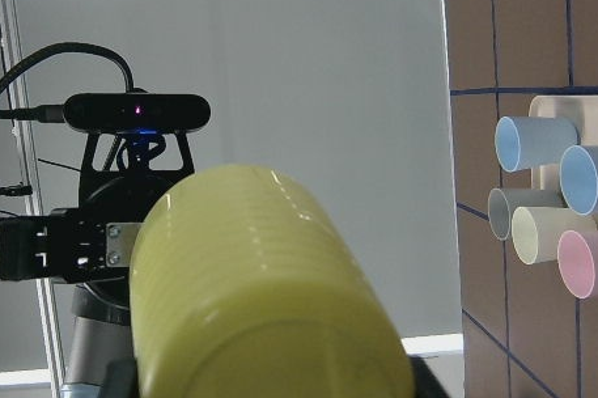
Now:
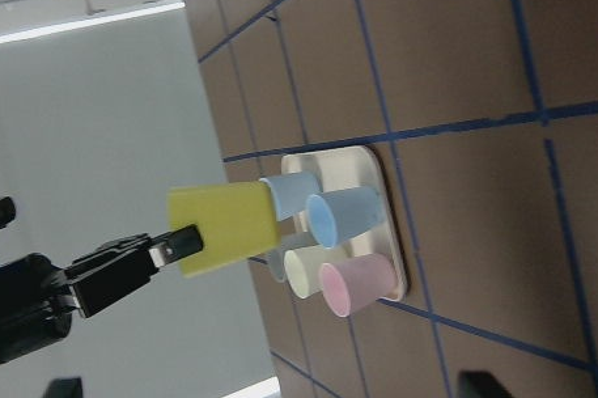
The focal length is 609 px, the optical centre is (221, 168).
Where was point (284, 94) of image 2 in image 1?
[553, 21]
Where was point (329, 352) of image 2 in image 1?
[538, 330]
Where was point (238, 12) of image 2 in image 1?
out of view
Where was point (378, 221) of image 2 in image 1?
out of view
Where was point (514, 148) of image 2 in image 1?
out of view
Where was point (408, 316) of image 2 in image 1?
out of view
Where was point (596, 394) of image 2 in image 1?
out of view
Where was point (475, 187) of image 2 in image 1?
out of view
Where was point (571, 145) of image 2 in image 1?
out of view
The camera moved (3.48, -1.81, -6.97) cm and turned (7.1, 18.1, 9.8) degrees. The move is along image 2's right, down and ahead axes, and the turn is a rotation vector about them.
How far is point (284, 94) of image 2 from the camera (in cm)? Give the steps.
Match in image 1: (553, 21)
Lens distortion: small
Without the rotation = (553, 21) rotated by (-7.1, -18.1, -9.8) degrees = (311, 78)
Shift in x = 311 - 284 = 27 px
Pixels from centre = 311 - 221 = 90 px
Depth = (focal length · move right - pixels from centre · move ahead) / shift = (609 · 3.48 - 90 · (-6.97)) / 27 = (2119.32 - (-627.3)) / 27 = 2746.62 / 27 = 101.7 cm
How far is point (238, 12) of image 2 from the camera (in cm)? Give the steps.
Match in image 1: out of view, so can't triangulate
Depth by eye ≈ 111.3 cm
